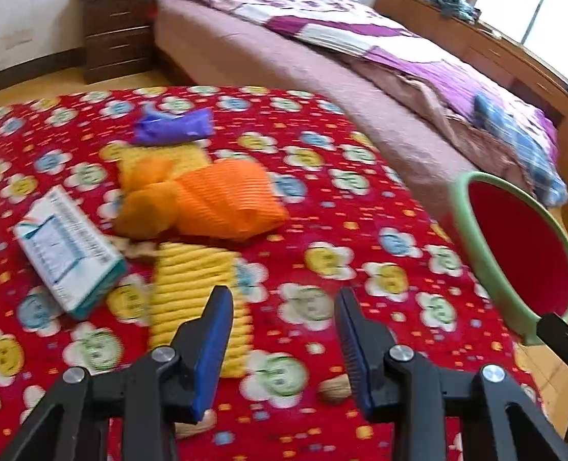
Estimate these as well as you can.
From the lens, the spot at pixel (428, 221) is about 30.1 centimetres away.
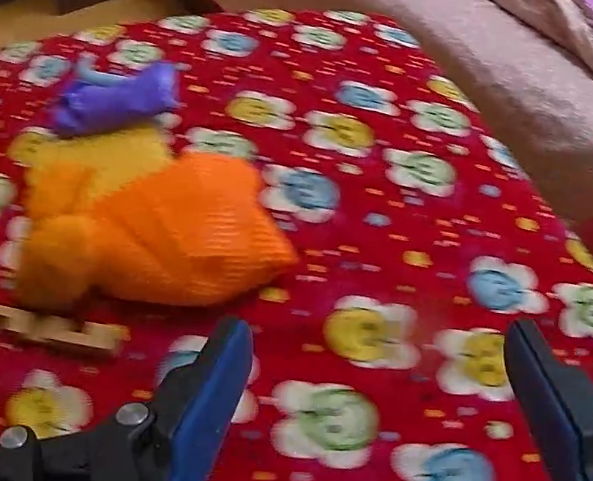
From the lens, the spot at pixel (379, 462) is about 15.8 centimetres away.
